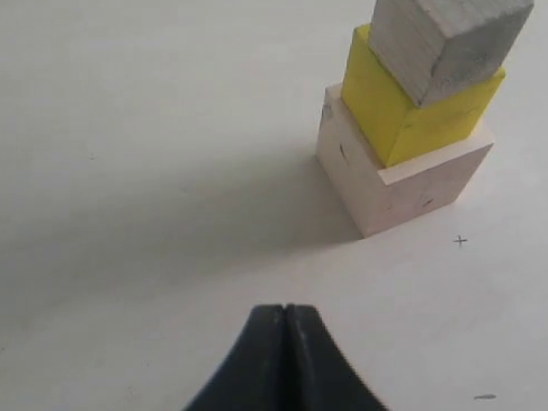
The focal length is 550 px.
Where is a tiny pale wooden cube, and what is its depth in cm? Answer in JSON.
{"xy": [382, 196], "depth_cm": 33.9}
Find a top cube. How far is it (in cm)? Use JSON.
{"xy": [451, 12], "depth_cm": 24.4}
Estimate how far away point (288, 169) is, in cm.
42.2
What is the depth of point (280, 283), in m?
0.377
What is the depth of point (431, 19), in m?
0.243
